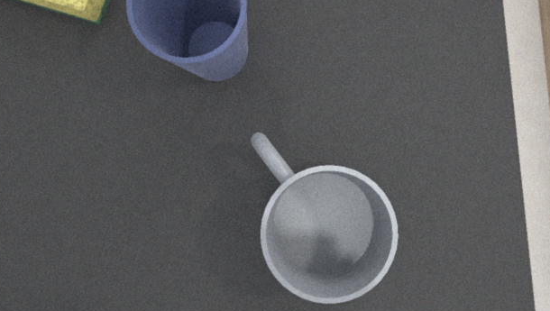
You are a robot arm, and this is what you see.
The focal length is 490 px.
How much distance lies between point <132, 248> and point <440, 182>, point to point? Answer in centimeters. I get 22.7 centimeters.
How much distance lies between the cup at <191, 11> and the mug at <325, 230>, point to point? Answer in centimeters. I get 17.7 centimeters.
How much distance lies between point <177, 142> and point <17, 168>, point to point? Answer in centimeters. I get 11.6 centimeters.
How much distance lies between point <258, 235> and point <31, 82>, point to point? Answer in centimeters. I get 19.9 centimeters.
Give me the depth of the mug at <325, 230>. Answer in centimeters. Looks like 34.8 centimeters.
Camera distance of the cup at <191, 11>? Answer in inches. It's roughly 13.3 inches from the lens.
